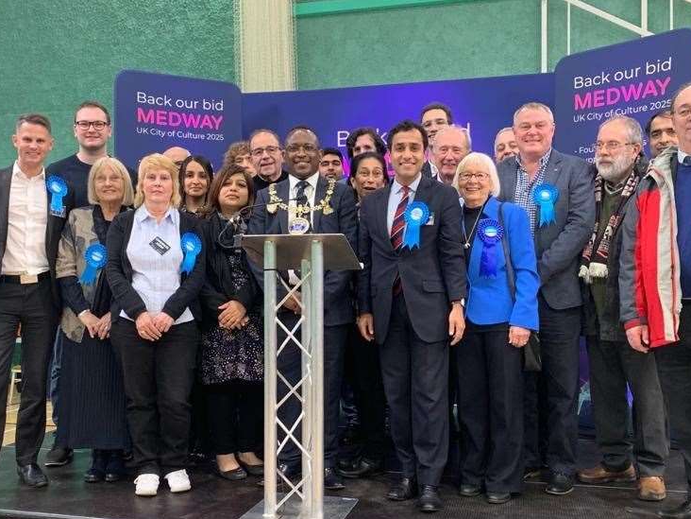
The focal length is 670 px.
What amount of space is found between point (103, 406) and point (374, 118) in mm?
3196

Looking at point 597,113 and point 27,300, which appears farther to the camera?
point 597,113

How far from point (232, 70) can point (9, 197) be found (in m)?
5.78

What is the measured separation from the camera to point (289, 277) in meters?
2.95

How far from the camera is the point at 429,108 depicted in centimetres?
401

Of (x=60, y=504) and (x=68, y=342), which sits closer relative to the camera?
(x=60, y=504)

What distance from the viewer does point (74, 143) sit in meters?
8.63

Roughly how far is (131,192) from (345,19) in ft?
18.2

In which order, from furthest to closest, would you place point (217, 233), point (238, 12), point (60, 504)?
point (238, 12), point (217, 233), point (60, 504)

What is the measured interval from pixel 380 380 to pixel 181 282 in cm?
104

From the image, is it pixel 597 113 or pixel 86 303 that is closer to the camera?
pixel 86 303

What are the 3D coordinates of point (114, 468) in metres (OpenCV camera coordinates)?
(-1.03, 0.93, 2.96)

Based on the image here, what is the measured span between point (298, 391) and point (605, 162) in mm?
1666

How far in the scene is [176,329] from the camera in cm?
279

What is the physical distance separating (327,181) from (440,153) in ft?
2.06

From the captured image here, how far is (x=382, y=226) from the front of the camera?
2.74 m

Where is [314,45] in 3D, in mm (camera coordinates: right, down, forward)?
(-364, -2512, 8049)

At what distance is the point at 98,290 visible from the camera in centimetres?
293

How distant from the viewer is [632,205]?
258 cm

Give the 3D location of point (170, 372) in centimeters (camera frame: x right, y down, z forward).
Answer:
(-73, 47, 278)

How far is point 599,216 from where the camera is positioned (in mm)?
2958

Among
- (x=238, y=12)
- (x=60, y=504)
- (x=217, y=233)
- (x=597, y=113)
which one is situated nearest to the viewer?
(x=60, y=504)

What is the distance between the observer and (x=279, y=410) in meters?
2.91
